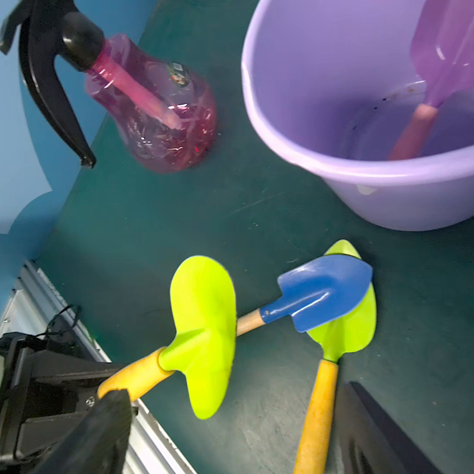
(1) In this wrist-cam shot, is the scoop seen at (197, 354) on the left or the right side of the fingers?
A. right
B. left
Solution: B
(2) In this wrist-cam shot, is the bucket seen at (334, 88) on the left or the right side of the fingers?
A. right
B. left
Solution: A
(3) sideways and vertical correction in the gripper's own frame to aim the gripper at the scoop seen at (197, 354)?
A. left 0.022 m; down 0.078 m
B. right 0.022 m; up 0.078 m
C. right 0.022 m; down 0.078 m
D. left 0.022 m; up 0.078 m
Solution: A
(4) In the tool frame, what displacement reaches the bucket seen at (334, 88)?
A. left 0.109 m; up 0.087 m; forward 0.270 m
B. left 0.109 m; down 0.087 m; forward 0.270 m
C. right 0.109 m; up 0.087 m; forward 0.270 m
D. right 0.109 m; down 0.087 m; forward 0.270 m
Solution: C
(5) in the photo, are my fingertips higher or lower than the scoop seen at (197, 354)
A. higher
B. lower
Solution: B
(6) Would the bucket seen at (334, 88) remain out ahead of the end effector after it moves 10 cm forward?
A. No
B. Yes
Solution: B
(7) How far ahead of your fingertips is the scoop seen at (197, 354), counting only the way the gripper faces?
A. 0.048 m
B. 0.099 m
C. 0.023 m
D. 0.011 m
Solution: B
